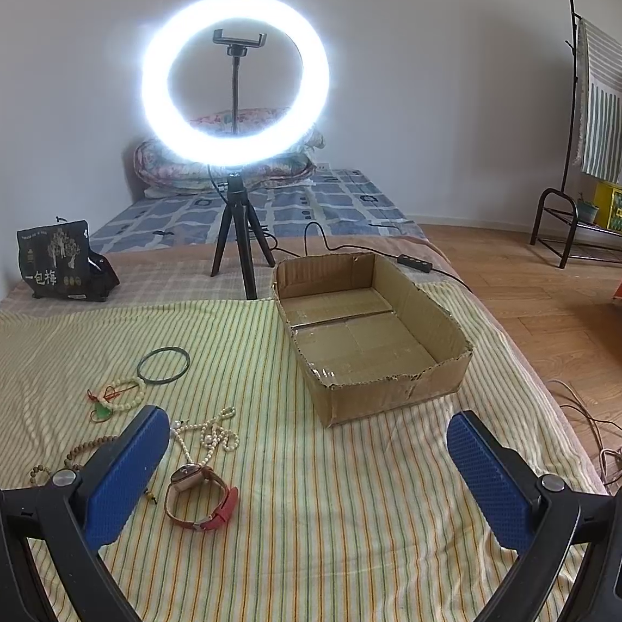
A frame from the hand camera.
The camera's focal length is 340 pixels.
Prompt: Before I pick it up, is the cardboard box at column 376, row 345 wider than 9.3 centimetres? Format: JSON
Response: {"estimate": true}

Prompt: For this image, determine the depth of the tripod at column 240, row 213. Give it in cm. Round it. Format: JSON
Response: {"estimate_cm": 50}

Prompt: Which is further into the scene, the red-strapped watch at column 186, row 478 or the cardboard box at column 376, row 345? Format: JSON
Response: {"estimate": "cardboard box"}

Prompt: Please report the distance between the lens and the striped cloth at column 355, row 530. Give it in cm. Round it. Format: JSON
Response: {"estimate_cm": 23}

